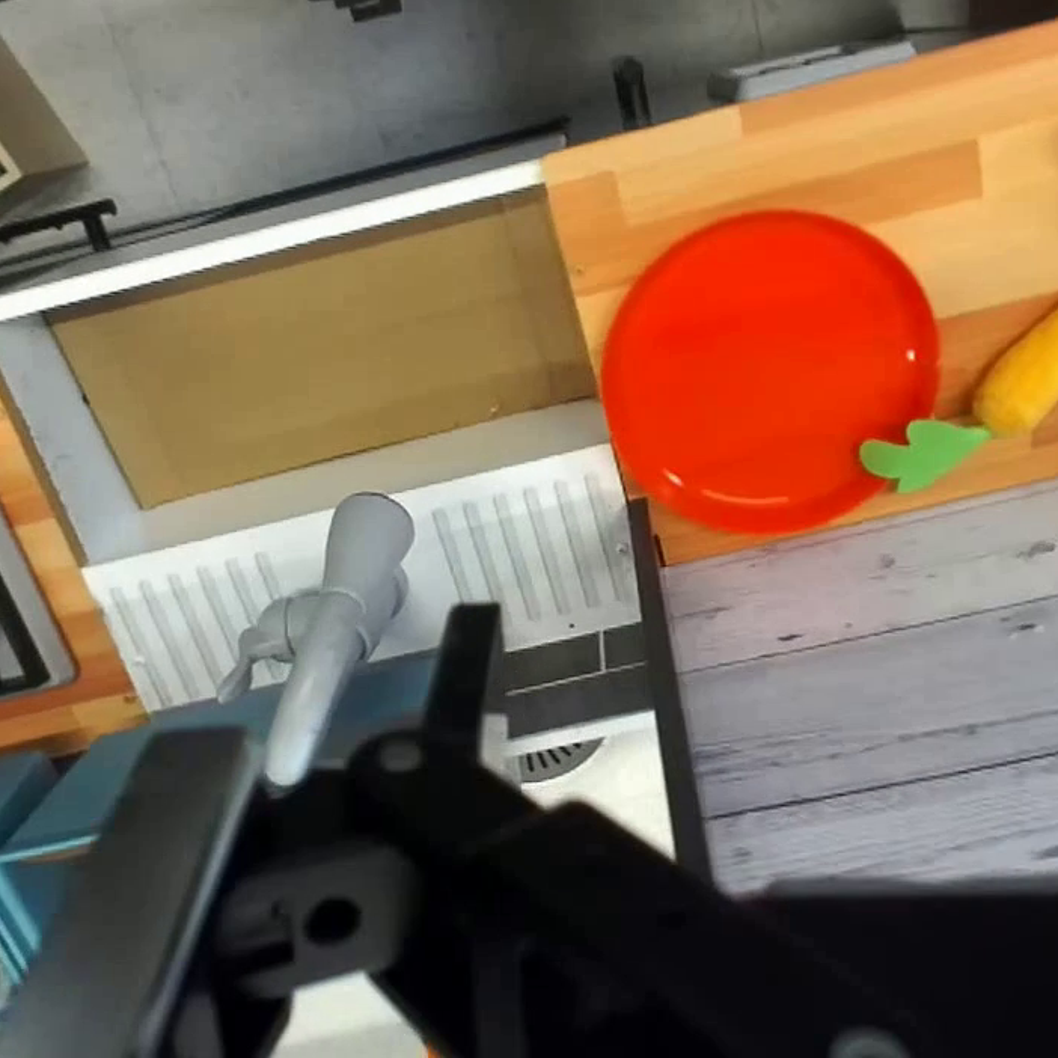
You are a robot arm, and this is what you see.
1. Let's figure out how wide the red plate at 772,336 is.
Looks like 0.180 m.
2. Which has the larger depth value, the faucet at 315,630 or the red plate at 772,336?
It would be the red plate.
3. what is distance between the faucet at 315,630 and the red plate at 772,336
Somewhere around 0.280 m.
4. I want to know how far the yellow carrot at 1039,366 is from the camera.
About 0.581 m.
